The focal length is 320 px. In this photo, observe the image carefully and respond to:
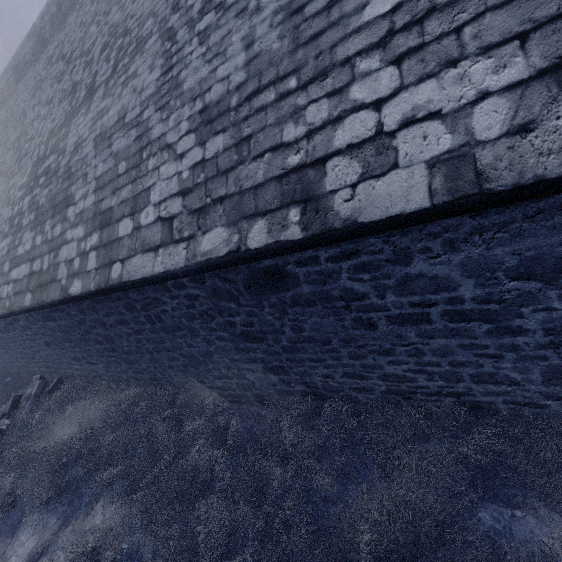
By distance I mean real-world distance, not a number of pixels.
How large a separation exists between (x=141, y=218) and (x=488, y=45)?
386 centimetres

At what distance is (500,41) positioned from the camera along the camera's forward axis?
2.02 metres

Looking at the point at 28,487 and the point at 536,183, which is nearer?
the point at 536,183

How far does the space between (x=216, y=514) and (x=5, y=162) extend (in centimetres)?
1148

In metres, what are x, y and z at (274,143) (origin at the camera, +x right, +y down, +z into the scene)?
(-0.06, -1.30, 3.00)

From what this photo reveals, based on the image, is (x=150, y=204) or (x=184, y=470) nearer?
(x=150, y=204)

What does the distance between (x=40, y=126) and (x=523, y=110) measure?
9.95 metres

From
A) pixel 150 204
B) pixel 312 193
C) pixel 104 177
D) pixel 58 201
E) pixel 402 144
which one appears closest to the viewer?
pixel 402 144

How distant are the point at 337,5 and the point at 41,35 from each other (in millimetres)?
11467

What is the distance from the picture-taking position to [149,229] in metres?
4.00

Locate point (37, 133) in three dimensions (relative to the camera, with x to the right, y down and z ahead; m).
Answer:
(-6.14, -3.72, 7.86)

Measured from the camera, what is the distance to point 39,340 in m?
7.64

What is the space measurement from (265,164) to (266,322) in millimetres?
1805

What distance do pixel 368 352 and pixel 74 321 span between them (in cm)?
556

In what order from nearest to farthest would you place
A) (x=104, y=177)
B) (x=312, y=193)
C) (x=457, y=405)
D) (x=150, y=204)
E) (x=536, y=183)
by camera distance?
1. (x=536, y=183)
2. (x=312, y=193)
3. (x=457, y=405)
4. (x=150, y=204)
5. (x=104, y=177)

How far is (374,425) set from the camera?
3802 millimetres

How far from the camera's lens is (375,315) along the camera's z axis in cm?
313

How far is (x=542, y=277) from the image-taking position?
232cm

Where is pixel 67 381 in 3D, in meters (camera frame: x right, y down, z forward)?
(-5.72, 2.68, 8.47)

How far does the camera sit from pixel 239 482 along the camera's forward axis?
13.4 feet

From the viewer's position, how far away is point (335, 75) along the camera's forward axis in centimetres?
271

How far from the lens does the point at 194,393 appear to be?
6011 millimetres

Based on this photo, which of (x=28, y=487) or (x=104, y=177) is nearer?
(x=104, y=177)
